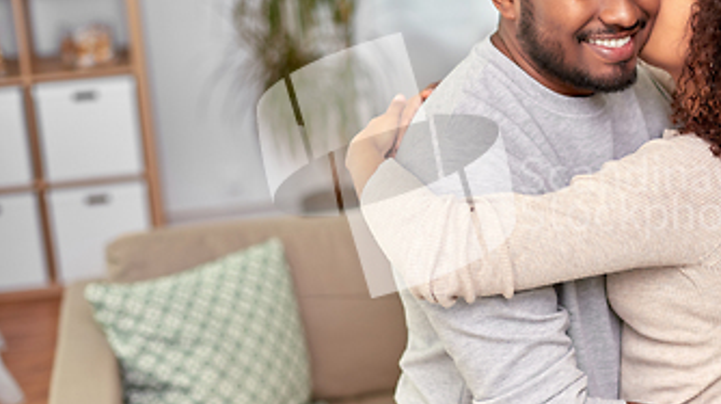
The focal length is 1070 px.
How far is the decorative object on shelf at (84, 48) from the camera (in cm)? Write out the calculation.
Endpoints: (60, 46), (113, 46)
True size: about 19.8 cm
Apparent size = 113 - 60 = 53 px
Depth = focal length * true size / apparent size = 1070 * 19.8 / 53 = 399.7 cm
